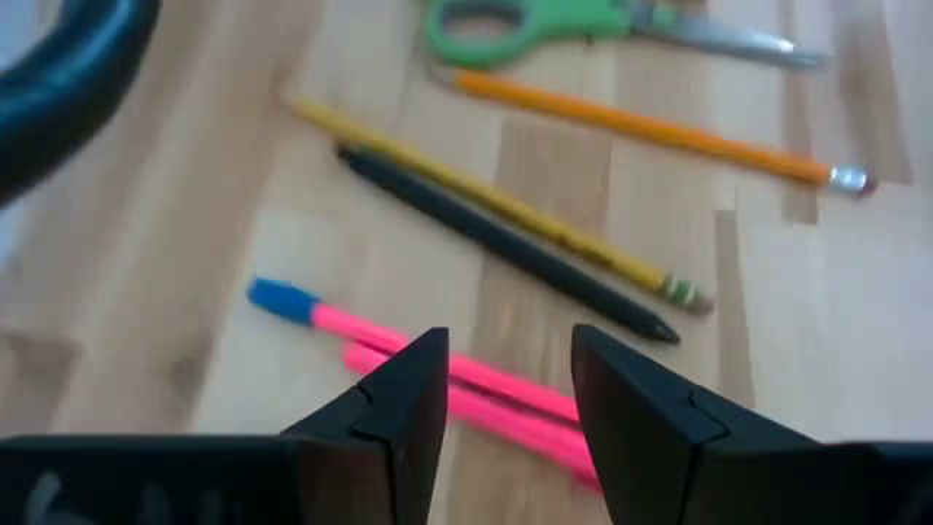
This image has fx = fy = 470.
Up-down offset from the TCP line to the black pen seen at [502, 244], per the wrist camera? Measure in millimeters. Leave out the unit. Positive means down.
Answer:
-4
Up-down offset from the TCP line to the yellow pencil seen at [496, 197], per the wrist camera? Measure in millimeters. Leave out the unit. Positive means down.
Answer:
-19
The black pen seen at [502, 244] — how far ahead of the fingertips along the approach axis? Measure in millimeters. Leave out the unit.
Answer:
71
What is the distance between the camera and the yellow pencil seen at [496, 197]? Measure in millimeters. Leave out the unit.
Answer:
182
